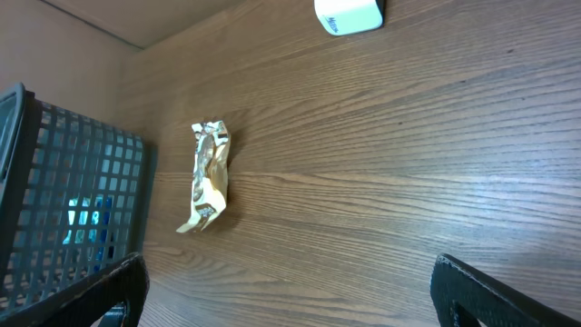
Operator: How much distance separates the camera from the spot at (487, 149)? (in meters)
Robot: 0.315 m
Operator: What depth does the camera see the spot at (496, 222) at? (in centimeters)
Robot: 30.0 cm
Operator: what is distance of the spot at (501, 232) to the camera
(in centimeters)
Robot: 29.5 cm
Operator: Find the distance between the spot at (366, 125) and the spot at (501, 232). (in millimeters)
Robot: 197 mm
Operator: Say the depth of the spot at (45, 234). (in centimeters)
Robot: 54.1 cm
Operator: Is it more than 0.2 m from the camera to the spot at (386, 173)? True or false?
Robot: true
